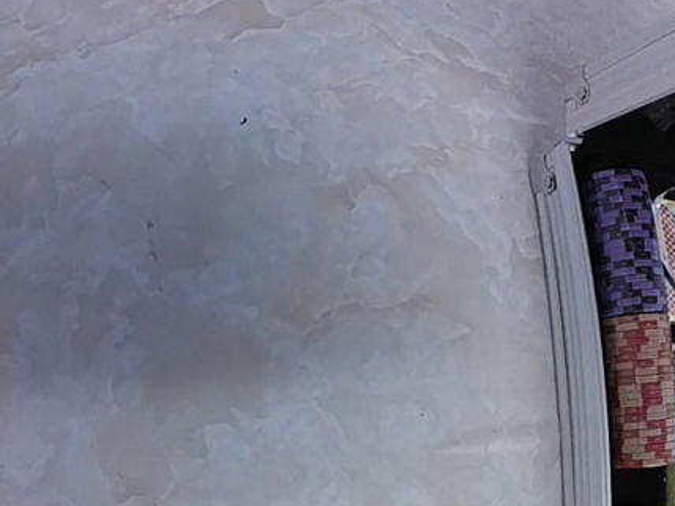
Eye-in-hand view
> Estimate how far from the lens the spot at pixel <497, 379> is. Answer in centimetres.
24.0 cm
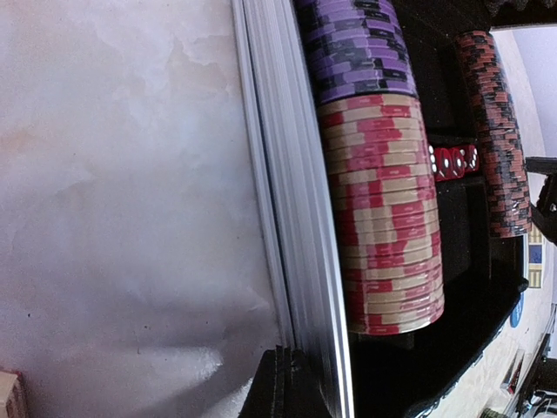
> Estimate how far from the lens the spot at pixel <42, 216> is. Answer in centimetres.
6.7 cm
